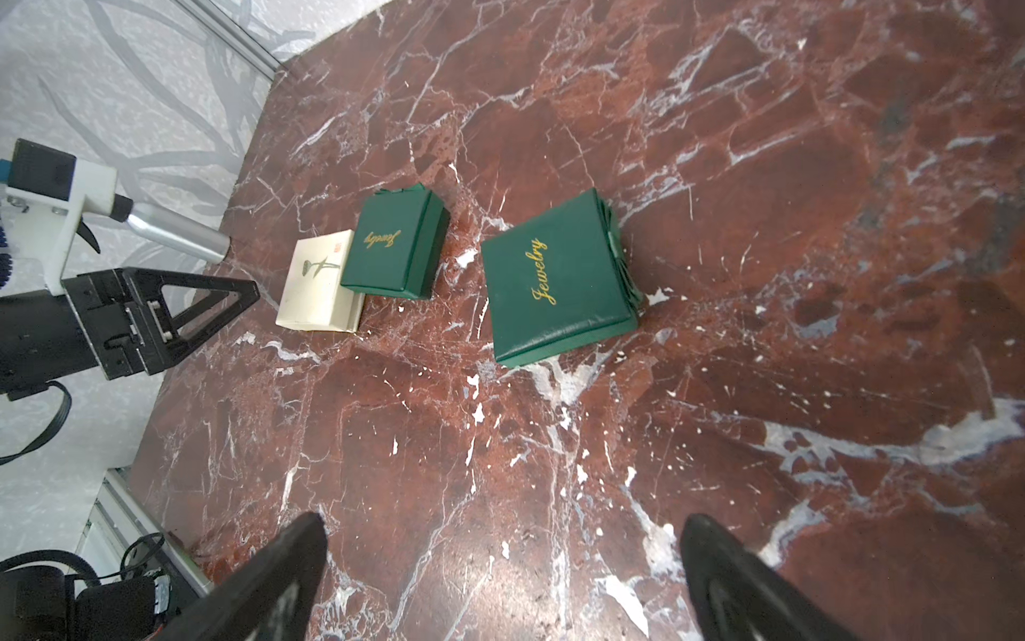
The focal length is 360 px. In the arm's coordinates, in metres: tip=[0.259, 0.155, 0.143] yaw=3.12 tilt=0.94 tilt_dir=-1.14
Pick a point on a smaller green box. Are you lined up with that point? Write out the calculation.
Smaller green box: pixel (403, 219)
Spot straight below the gripper: (624, 495)
Offset right in the image ≈ -0.154 m
Offset up in the image ≈ 0.198 m
Image right, in the arm's axes = (cos(yaw), sin(yaw)) = (cos(3.12), sin(3.12)) = (-1.000, 0.022)
Image up, in the arm's axes = (-sin(yaw), cos(yaw)) = (-0.022, -1.000)
Move = offset right × image right + offset up × image up = -0.154 × (-1.000, 0.022) + 0.198 × (-0.022, -1.000) = (0.150, -0.201) m
New position = tip + move = (0.259, 0.155) + (0.150, -0.201) = (0.409, -0.046) m
Length of the move = √(0.150² + (-0.201)²) = 0.251 m
Lined up (within 0.02 m)? 0.251 ≥ 0.02, so no
